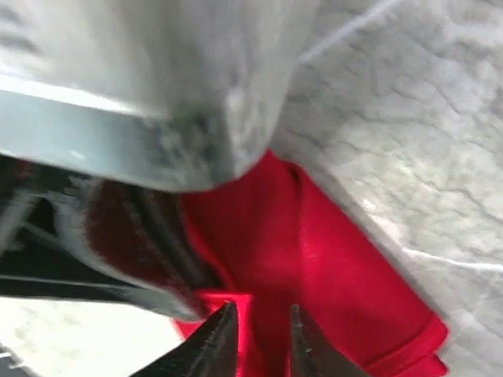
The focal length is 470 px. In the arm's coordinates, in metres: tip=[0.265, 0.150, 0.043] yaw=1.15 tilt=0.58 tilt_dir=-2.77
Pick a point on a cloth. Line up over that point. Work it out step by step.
Cloth: at (281, 246)
Going straight down, the gripper lands at: (291, 283)
Offset right in the image ≈ -0.005 m
Offset up in the image ≈ 0.013 m
Image right, in the arm's axes = (cos(yaw), sin(yaw)) = (cos(1.15), sin(1.15)) = (0.408, 0.913)
Image up, in the arm's axes = (-sin(yaw), cos(yaw)) = (-0.913, 0.408)
Move = offset right * image right + offset up * image up = -0.005 * (0.408, 0.913) + 0.013 * (-0.913, 0.408) = (-0.014, 0.001) m
Goal = tip + move = (0.265, 0.150) + (-0.014, 0.001) = (0.251, 0.151) m
Length of the move = sqrt((-0.014)^2 + 0.001^2) = 0.014 m
Lined up to begin with (within 0.02 m)? 0.014 < 0.02, so yes
